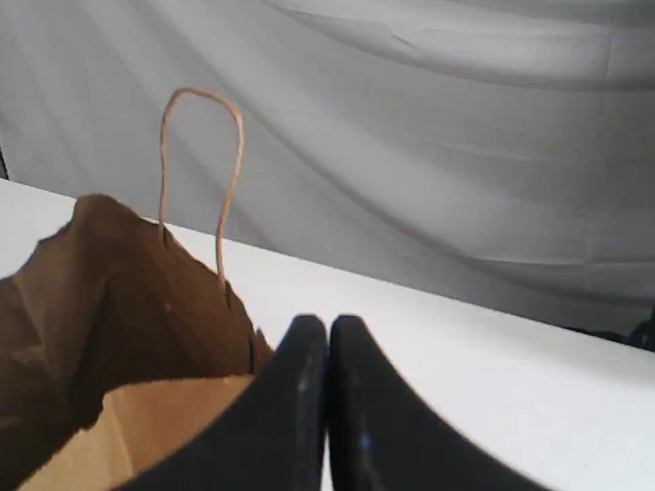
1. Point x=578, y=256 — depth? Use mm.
approx. 1033 millimeters
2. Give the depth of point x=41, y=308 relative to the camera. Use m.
approx. 0.334 meters
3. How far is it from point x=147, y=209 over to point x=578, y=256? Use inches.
approx. 36.6 inches
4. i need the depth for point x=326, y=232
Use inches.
approx. 49.2 inches
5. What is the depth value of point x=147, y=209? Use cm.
approx. 143.4 centimeters
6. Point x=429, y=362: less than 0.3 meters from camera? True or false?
false
